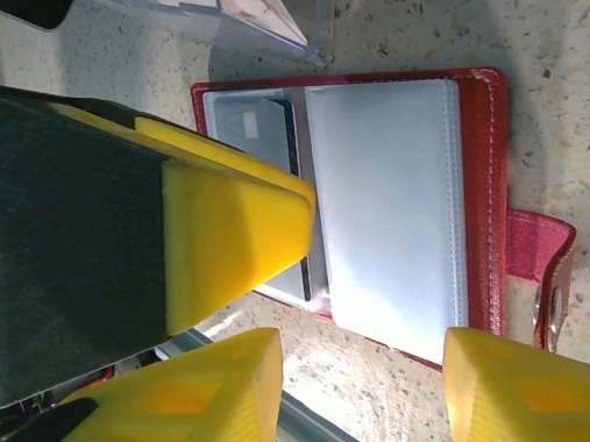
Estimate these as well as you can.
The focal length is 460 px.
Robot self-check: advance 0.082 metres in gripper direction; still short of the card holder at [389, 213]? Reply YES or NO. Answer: NO.
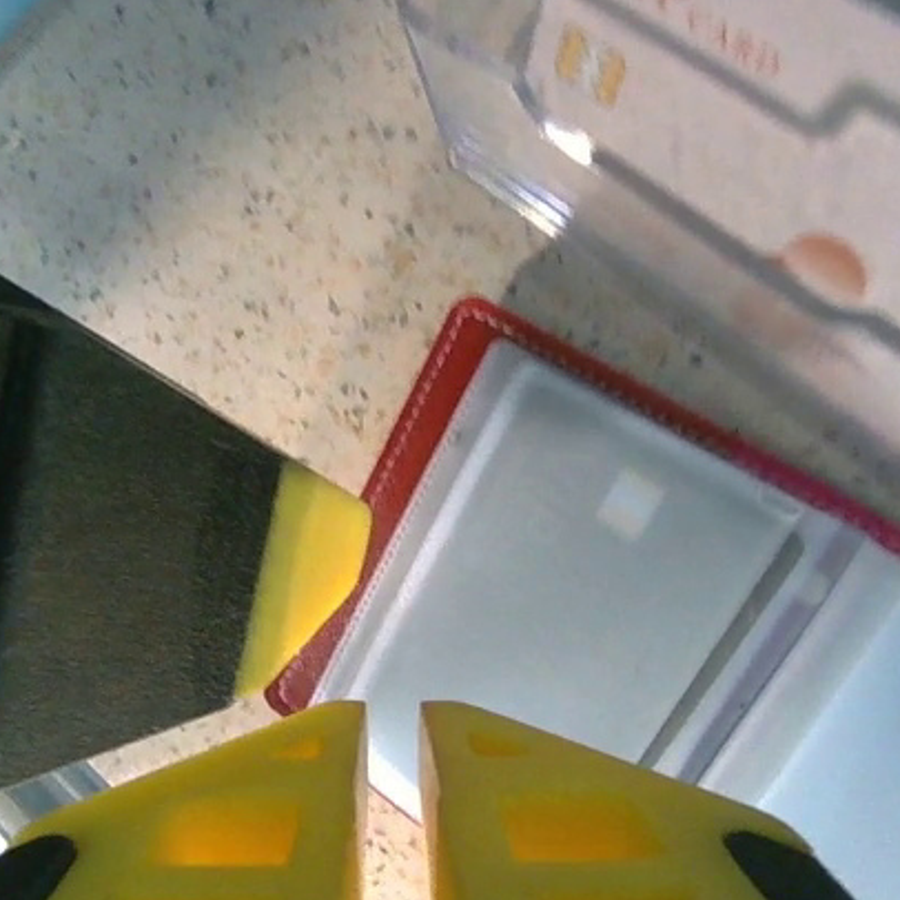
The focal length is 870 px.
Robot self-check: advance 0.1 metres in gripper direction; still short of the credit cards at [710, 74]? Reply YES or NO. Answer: NO.
